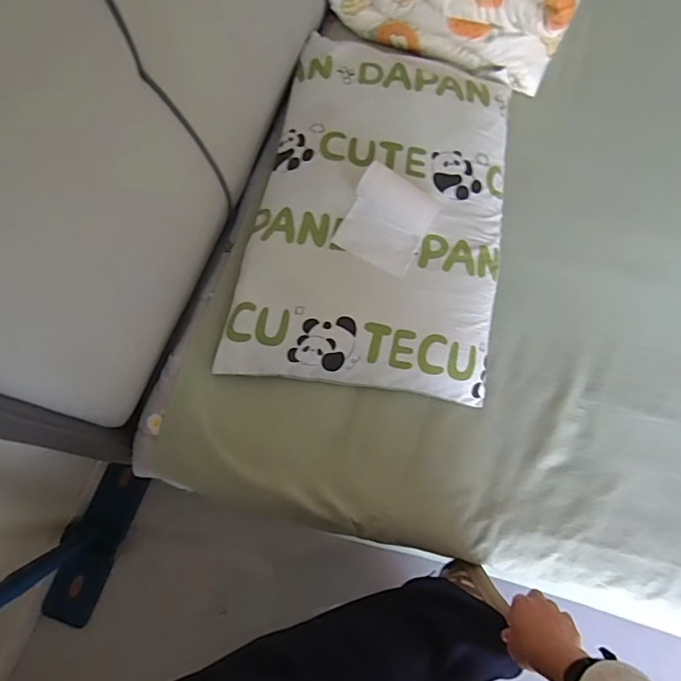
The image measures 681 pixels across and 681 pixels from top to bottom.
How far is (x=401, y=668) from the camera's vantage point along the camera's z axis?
0.570m

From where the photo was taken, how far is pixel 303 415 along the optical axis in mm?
750

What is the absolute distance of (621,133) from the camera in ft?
3.010

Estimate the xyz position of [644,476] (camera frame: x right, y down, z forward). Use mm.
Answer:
(458, 205, 733)

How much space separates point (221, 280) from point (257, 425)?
0.246 m

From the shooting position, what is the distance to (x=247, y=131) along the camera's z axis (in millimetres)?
888

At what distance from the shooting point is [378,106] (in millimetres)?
871

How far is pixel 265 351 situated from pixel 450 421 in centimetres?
30.8

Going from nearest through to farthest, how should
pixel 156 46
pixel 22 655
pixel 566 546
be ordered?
1. pixel 566 546
2. pixel 156 46
3. pixel 22 655

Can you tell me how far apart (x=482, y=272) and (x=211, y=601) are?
36.01 inches

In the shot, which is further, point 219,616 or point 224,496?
point 219,616

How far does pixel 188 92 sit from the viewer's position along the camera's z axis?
85.0 cm

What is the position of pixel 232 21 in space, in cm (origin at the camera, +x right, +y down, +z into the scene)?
(-18.4, -54.6, 83.4)

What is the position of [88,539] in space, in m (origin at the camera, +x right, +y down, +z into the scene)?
(-0.573, 0.452, 1.108)

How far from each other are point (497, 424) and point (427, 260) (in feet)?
0.930

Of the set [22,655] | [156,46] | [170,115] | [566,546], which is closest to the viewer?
[170,115]

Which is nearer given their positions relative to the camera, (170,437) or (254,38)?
(170,437)

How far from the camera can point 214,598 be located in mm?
1089

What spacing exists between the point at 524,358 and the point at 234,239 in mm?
524

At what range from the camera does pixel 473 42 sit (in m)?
0.924

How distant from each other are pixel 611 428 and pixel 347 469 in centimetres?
41.5

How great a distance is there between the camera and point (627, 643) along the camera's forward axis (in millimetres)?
1119

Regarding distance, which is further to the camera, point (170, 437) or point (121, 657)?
point (121, 657)
